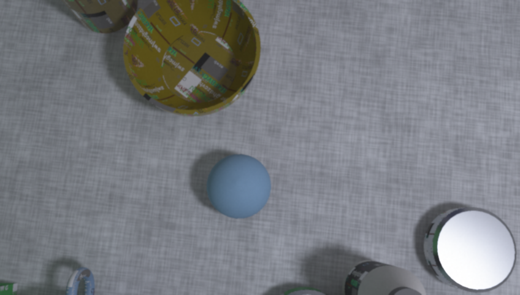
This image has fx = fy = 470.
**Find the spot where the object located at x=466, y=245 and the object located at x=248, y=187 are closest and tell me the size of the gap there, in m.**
0.17

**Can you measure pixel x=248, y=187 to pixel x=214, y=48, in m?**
0.18

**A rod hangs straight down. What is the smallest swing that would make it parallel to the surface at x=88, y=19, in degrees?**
0

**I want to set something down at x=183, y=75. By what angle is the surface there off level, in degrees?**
0

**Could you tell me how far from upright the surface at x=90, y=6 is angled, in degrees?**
0

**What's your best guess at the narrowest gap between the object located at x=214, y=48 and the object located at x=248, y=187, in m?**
0.05

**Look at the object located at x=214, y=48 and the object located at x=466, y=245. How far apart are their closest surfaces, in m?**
0.24

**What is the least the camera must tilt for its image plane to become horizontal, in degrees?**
10

